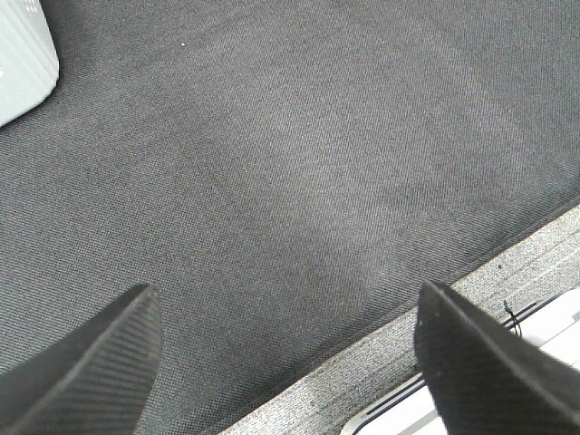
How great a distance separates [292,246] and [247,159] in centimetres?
7.8

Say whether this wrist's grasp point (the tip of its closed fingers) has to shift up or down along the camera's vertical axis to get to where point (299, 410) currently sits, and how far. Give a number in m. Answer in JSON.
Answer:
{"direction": "down", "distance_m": 0.105}

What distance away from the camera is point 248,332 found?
308 mm

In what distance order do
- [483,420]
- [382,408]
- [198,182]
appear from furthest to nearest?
[198,182]
[382,408]
[483,420]

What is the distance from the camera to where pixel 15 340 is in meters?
0.30

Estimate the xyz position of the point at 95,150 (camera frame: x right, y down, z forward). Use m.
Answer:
(-0.151, -0.037, 0.353)

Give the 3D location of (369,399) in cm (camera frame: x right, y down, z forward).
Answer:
(5.2, 13.0, 29.1)

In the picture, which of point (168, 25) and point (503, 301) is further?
point (168, 25)

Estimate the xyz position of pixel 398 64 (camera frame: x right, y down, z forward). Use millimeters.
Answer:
(94, -113, 383)

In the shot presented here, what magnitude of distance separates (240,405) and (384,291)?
0.12m

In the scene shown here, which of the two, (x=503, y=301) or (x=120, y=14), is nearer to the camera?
(x=503, y=301)

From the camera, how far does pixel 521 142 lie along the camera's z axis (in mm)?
359

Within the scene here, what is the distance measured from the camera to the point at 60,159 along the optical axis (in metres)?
0.35

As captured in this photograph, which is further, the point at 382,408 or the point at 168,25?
the point at 168,25

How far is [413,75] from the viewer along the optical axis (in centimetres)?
38.0

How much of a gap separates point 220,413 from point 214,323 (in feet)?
0.18

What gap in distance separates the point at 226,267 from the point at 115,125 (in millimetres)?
148

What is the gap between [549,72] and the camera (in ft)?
1.25

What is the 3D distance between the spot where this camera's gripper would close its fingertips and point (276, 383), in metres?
0.20

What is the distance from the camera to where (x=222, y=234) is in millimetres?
331

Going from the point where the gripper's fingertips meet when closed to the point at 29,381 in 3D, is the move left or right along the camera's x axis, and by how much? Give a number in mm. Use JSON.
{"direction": "left", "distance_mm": 42}

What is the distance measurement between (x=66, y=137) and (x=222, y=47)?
0.15 meters

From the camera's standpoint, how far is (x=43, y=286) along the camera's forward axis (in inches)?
12.49

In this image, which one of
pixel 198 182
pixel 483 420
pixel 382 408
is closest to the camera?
pixel 483 420

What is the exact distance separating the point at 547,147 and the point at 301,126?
0.643 ft

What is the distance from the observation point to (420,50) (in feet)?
1.27

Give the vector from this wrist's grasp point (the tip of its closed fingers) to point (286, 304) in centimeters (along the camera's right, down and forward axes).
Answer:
(-0.1, 4.3, 19.4)
